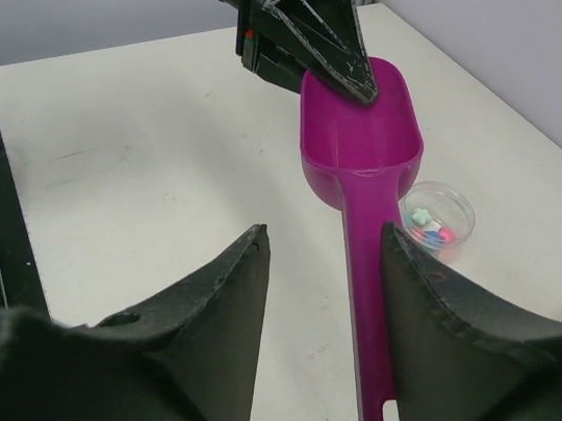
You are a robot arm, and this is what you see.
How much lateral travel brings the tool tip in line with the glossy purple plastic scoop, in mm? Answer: right by 18
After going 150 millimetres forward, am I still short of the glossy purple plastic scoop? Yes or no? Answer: No.
